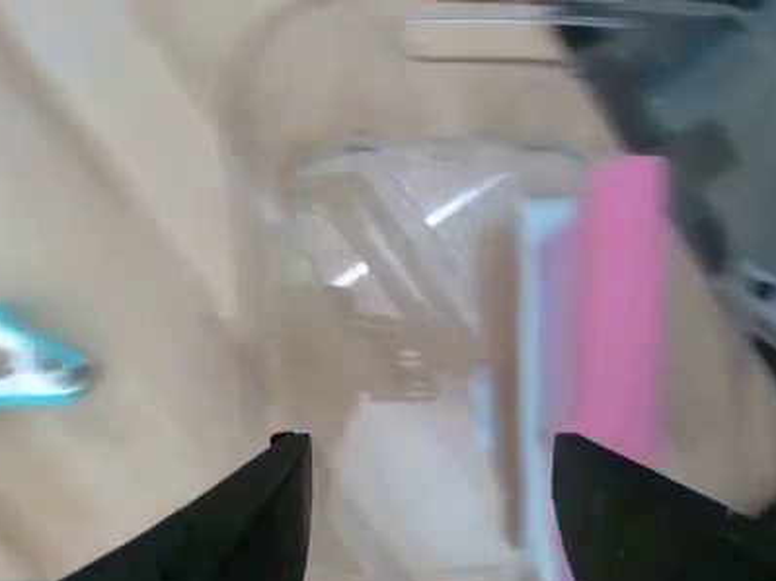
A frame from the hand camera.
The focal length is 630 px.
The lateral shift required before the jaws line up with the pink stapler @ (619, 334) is 3 inches right.
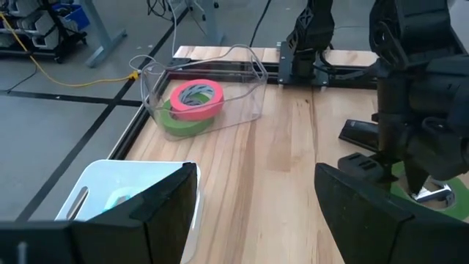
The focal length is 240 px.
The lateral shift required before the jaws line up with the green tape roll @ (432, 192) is 12 inches right.
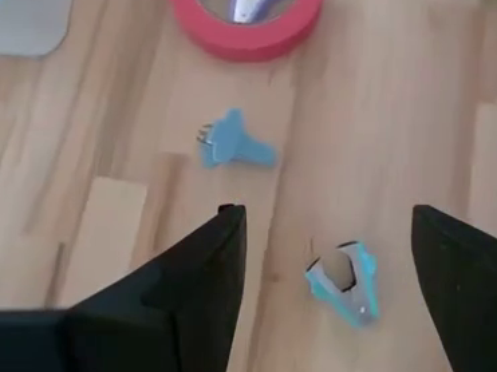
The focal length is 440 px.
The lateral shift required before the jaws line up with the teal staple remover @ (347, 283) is 1 inch right.
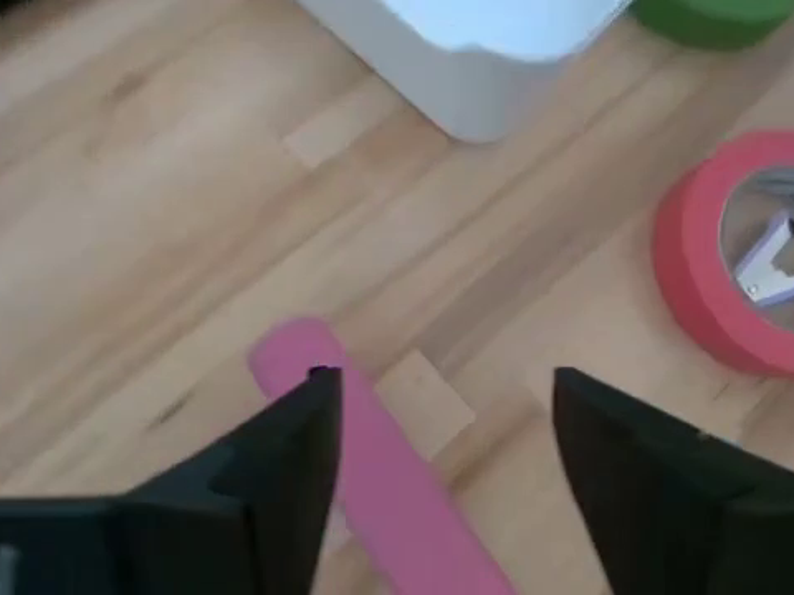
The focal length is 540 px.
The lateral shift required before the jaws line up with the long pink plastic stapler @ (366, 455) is 1 inch left.
